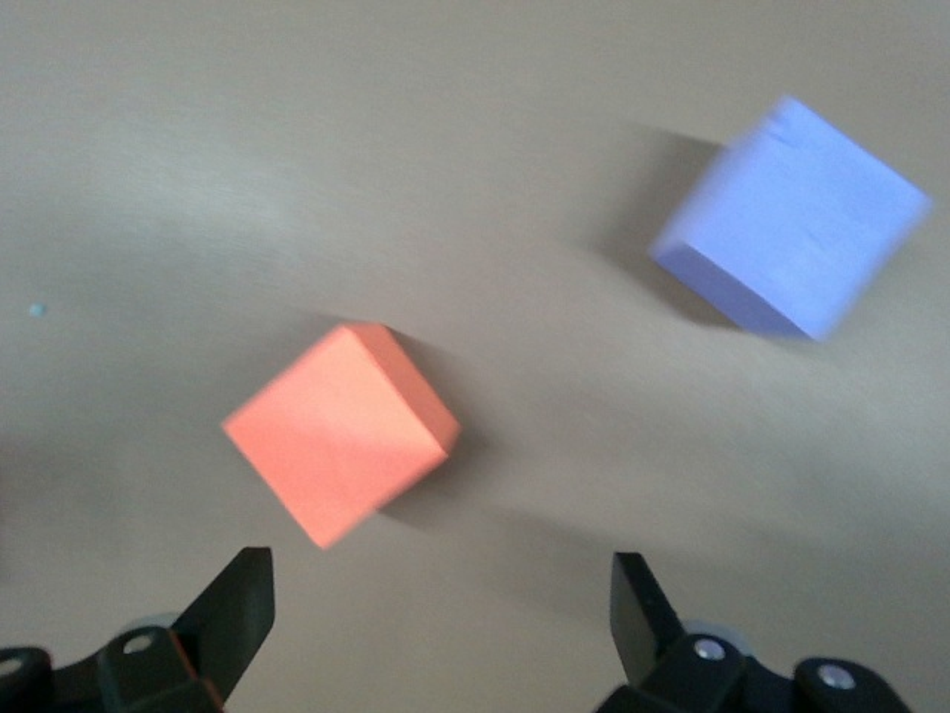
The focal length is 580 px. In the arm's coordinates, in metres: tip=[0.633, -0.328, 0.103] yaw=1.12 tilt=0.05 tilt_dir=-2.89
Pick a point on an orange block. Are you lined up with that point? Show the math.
Orange block: pixel (351, 424)
Going straight down, the gripper lands at: (465, 483)
Error right in the image ~ -0.038 m
Error up in the image ~ 0.038 m
Image right, in the arm's axes = (cos(yaw), sin(yaw)) = (cos(1.12), sin(1.12)) = (0.436, 0.900)
Image up, in the arm's axes = (-sin(yaw), cos(yaw)) = (-0.900, 0.436)
Move = error right * image right + error up * image up = -0.038 * (0.436, 0.900) + 0.038 * (-0.900, 0.436) = (-0.051, -0.018) m
New position = tip + move = (0.633, -0.328) + (-0.051, -0.018) = (0.582, -0.346) m
Length of the move = sqrt((-0.051)**2 + (-0.018)**2) = 0.054 m
Lined up (within 0.02 m)? 0.054 >= 0.02, so no
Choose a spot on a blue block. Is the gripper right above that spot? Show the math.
Blue block: pixel (796, 216)
Going straight down, the gripper lands at: (465, 483)
Error right in the image ~ 0.116 m
Error up in the image ~ 0.109 m
Image right, in the arm's axes = (cos(yaw), sin(yaw)) = (cos(1.12), sin(1.12)) = (0.436, 0.900)
Image up, in the arm's axes = (-sin(yaw), cos(yaw)) = (-0.900, 0.436)
Move = error right * image right + error up * image up = 0.116 * (0.436, 0.900) + 0.109 * (-0.900, 0.436) = (-0.048, 0.152) m
New position = tip + move = (0.633, -0.328) + (-0.048, 0.152) = (0.585, -0.176) m
Length of the move = sqrt((-0.048)**2 + 0.152**2) = 0.159 m
Lined up (within 0.02 m)? 0.159 >= 0.02, so no
